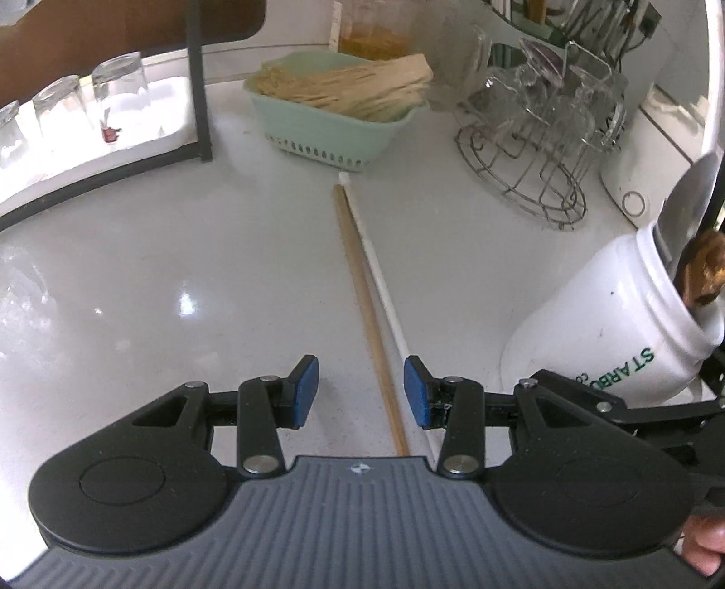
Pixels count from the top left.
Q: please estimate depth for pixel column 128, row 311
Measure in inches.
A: 6.9in
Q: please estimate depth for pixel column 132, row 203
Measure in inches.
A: 8.7in
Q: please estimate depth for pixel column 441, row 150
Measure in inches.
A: 12.9in
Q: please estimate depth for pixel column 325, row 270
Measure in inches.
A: 8.7in
